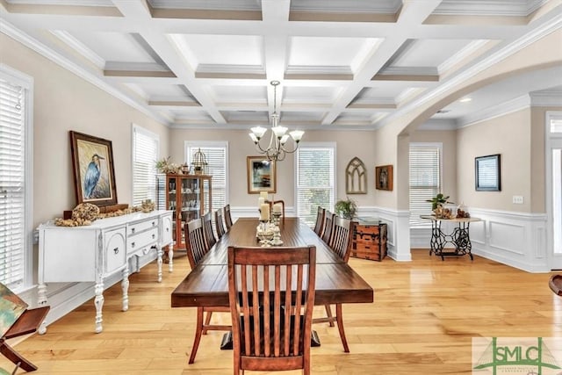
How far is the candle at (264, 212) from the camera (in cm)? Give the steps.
Opposite edges: (265, 202), (265, 221)
Physical size ≈ 15.6 cm
Size in pixels = 221 - 202 = 19 px
Focal length ≈ 310 px
Depth = focal length · physical size / size in pixels = 310 · 15.6 / 19 = 254.5 cm
